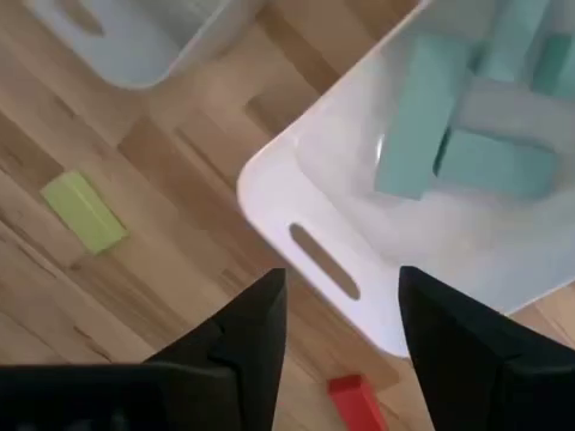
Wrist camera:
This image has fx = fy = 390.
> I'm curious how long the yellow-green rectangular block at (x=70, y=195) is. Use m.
0.061 meters.
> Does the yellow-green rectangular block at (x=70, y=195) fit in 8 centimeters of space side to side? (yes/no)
Yes.
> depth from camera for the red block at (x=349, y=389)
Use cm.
32.2 centimeters.
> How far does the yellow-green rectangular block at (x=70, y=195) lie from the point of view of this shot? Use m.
0.283 meters.
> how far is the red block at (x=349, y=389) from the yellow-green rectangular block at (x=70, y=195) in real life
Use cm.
26.6 centimeters.
